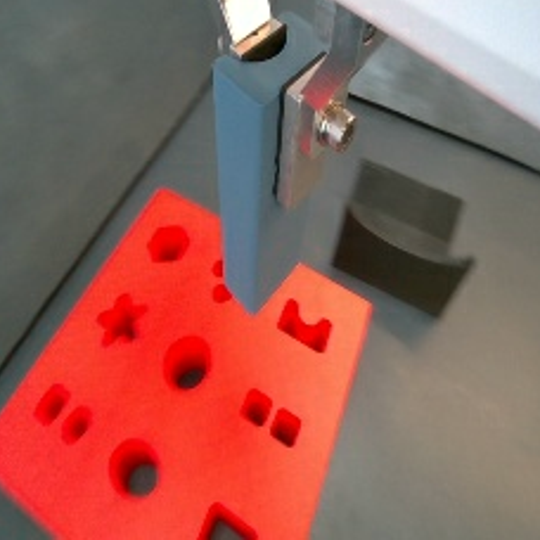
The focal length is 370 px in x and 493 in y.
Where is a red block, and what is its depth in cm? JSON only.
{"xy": [181, 399], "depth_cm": 28.5}
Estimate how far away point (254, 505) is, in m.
0.252
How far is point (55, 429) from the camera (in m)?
0.272
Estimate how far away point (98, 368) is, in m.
0.295
